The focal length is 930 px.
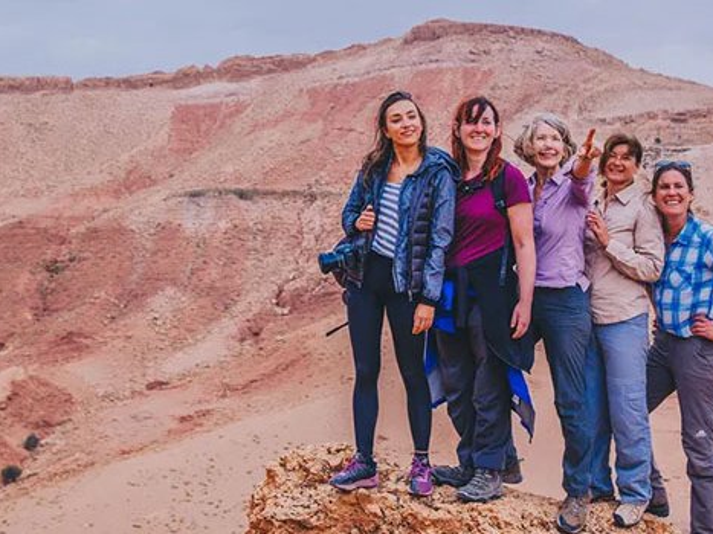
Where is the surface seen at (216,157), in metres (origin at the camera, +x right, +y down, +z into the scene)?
(-5.61, -4.36, 37.09)

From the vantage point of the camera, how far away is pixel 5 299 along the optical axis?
29.0 m

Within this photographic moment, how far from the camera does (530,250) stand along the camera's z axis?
494cm

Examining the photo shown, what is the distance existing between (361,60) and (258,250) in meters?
18.5

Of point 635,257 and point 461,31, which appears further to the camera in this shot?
point 461,31

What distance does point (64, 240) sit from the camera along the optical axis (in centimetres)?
3166

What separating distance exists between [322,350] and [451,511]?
16202 millimetres

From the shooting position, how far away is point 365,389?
5.52m

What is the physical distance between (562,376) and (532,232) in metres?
0.80

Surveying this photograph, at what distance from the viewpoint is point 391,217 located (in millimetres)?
5159

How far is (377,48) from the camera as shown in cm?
4604

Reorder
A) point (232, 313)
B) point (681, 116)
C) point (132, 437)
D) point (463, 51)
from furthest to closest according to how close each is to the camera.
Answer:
point (463, 51) → point (681, 116) → point (232, 313) → point (132, 437)

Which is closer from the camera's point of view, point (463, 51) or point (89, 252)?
point (89, 252)

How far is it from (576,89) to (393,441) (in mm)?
26845

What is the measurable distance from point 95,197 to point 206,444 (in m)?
20.3

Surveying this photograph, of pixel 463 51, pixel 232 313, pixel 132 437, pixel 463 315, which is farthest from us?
pixel 463 51

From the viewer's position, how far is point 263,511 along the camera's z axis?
554cm

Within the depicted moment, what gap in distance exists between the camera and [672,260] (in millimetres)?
5203

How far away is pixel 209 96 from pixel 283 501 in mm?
41130

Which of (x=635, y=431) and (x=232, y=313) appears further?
(x=232, y=313)

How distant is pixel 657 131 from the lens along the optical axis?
33340 millimetres

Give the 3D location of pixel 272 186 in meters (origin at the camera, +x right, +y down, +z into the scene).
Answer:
(-2.96, -2.83, 32.87)

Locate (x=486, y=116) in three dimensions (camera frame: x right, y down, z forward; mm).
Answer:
(699, -812, 5085)
